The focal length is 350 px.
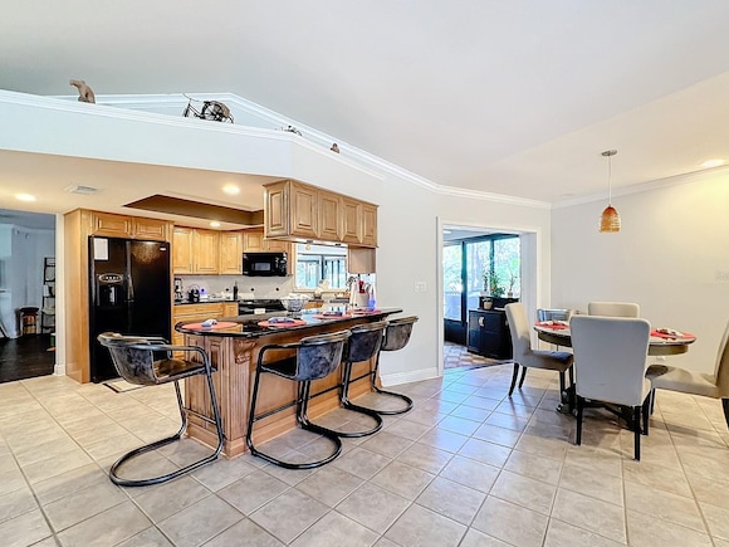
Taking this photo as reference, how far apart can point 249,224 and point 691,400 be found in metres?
5.78

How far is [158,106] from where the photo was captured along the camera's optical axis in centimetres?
309

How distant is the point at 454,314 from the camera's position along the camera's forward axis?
7306 mm

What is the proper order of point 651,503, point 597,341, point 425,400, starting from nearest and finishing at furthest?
1. point 651,503
2. point 597,341
3. point 425,400

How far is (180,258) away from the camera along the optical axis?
17.8 feet

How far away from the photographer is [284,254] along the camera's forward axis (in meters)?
5.89

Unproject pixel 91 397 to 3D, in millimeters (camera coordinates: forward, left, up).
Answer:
(3707, 2920, -1328)

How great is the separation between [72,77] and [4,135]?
0.74 m

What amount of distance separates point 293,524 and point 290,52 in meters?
2.74

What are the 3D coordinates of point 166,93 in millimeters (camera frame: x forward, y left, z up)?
(3001, 1700, 1543)

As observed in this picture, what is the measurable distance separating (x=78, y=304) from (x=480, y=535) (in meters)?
4.92

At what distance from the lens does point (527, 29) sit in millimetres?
1917

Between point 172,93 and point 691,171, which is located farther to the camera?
point 691,171

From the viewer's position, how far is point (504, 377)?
4544 mm

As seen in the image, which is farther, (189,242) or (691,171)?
(189,242)

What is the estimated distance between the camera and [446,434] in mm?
2903

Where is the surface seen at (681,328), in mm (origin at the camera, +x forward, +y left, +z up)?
(4250, -3807, -664)

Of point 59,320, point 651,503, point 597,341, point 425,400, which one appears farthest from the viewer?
point 59,320

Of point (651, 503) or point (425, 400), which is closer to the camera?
point (651, 503)

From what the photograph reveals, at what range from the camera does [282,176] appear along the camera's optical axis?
9.13ft

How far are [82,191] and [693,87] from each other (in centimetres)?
501

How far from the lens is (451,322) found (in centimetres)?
726

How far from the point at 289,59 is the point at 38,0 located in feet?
4.39
